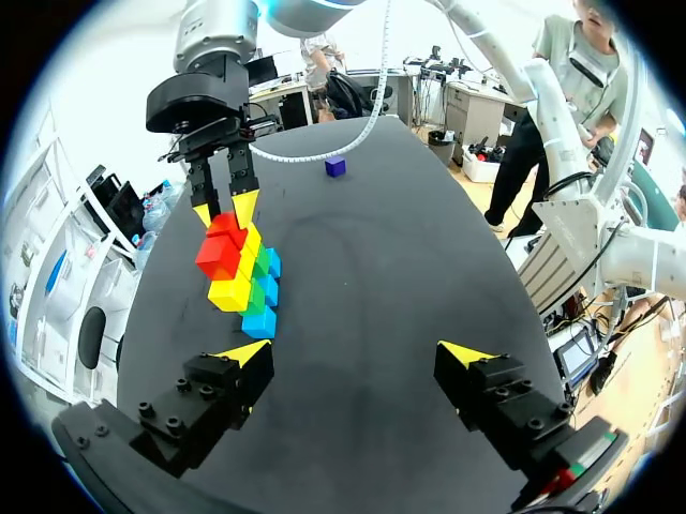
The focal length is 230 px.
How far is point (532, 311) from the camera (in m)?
0.22
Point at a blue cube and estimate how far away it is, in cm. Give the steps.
Pixel: (268, 283)
Edge pixels: (265, 276), (276, 306)
Span in the image = √((276 - 265)² + (306 - 276)²) = 32 px
Real span ≈ 3.8 cm
Distance = focal length · real span / span in the image = 230 · 3.8 / 32 = 27.3 cm
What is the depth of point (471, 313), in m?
0.24
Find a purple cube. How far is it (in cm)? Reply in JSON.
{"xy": [337, 163], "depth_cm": 41.1}
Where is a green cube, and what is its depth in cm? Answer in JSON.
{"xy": [255, 304], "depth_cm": 21.6}
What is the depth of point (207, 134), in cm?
15.8
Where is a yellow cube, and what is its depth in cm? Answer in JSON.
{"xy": [229, 295], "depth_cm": 18.0}
